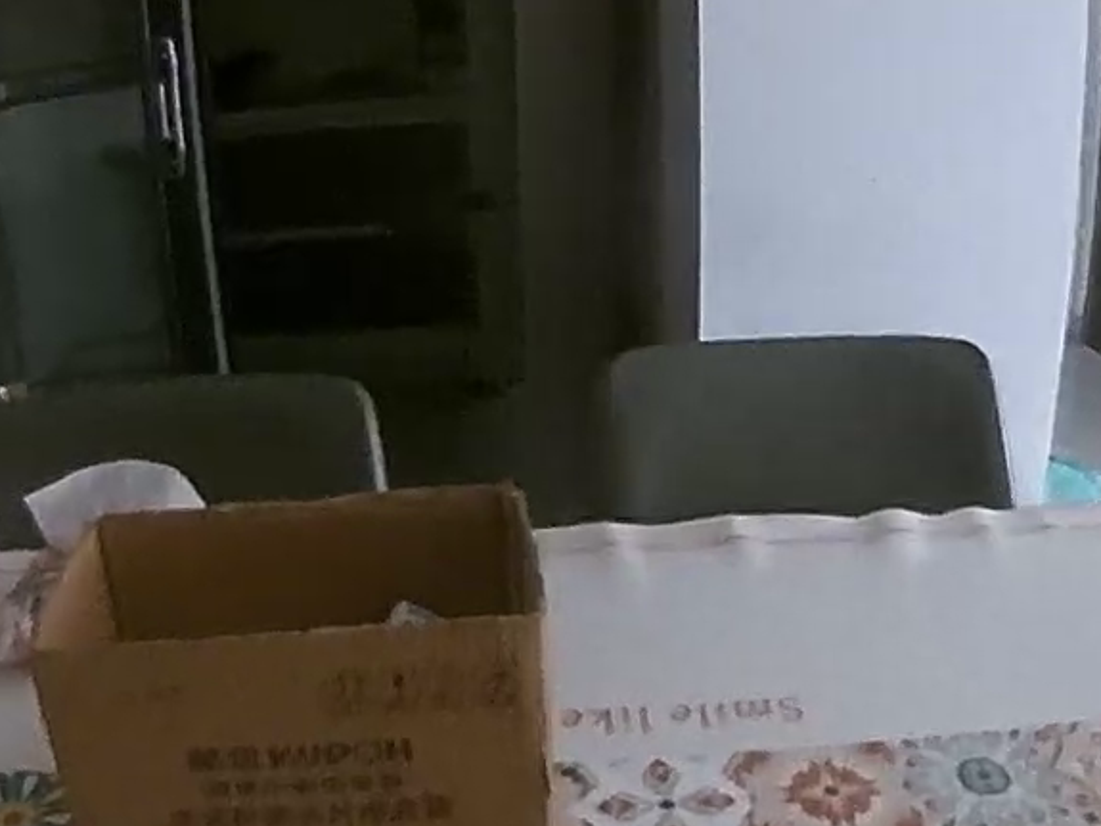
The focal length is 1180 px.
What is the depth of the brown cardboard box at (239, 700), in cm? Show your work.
Physical span ≈ 22.8 cm
Edge pixels: (43, 712), (542, 682)
Apparent span = √((542 − 43)² + (712 − 682)²) = 500 px
Depth = focal length × physical span ÷ apparent span = 1180 × 22.8 ÷ 500 = 53.8 cm
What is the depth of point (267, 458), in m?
0.927
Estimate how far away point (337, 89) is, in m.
3.329
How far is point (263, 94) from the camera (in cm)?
333.1
